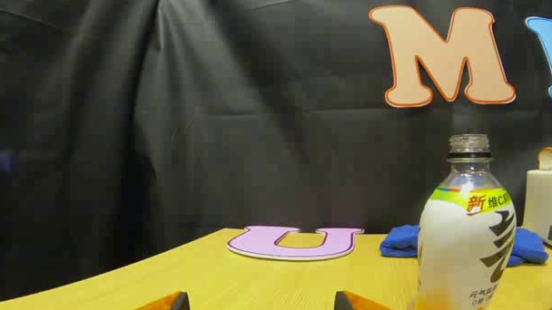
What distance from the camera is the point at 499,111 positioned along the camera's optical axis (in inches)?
22.97

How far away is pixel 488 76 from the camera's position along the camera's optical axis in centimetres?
58.4

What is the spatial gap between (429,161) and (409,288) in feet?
1.42

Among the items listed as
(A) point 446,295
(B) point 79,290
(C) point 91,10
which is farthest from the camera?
(C) point 91,10

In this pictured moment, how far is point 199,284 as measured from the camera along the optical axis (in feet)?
1.24

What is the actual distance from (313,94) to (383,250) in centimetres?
48.3

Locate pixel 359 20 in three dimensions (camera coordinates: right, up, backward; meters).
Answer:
(0.232, 0.425, -0.701)

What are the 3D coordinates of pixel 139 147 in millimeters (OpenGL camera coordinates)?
(-398, 29, -781)

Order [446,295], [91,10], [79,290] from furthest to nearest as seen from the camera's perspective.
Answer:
[91,10], [79,290], [446,295]

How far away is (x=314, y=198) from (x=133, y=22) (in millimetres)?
875

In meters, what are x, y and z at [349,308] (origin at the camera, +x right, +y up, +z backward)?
(0.037, -0.087, -0.123)

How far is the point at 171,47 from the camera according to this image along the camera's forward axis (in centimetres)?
85.9

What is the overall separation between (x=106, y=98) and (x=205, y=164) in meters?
0.37

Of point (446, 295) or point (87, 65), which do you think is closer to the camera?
point (446, 295)

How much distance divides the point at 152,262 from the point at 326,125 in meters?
0.56

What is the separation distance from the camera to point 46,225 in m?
0.53

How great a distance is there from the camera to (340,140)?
74.1 centimetres

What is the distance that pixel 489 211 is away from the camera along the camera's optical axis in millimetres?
129

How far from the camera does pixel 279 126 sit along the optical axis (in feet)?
2.63

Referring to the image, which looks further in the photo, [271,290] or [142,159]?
[142,159]

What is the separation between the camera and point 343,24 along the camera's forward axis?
0.72 meters

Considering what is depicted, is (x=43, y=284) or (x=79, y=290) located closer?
(x=79, y=290)

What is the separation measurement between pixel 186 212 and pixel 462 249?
760 mm
